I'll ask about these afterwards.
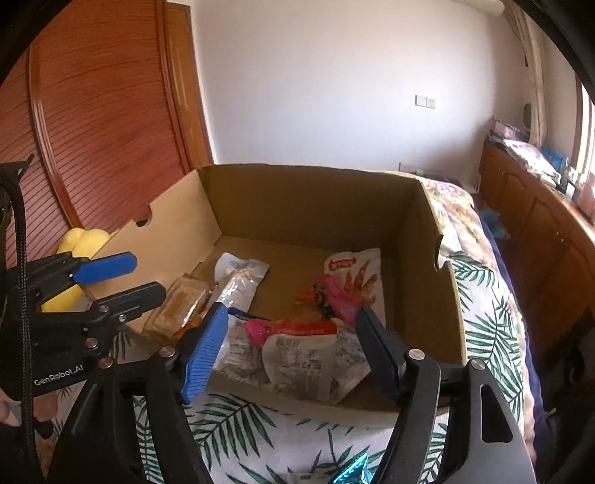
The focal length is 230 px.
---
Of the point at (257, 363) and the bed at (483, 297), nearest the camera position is the point at (257, 363).
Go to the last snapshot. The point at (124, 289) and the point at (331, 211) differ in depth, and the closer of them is the point at (124, 289).
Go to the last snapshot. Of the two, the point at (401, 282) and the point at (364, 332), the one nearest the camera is the point at (364, 332).
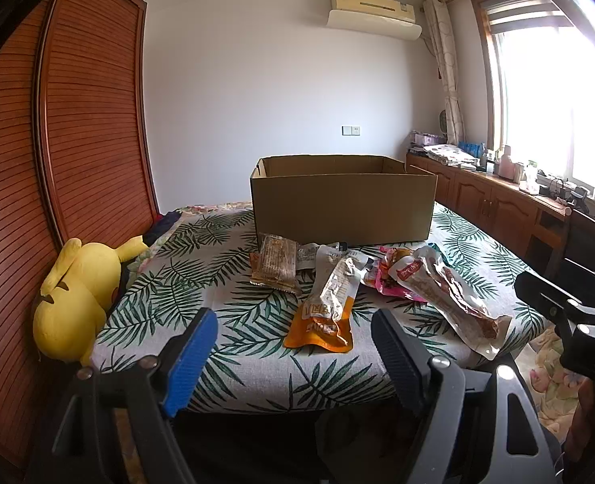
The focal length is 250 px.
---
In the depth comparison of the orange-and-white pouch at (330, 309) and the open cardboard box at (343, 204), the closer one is the orange-and-white pouch.
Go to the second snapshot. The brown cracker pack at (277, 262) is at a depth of 31 centimetres.
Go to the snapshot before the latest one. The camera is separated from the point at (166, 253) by 26 centimetres.
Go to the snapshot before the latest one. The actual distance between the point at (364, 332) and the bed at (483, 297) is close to 26 centimetres.
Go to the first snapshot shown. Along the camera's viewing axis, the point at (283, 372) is 17 centimetres out.
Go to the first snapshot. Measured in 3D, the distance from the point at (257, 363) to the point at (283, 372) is 3 centimetres.
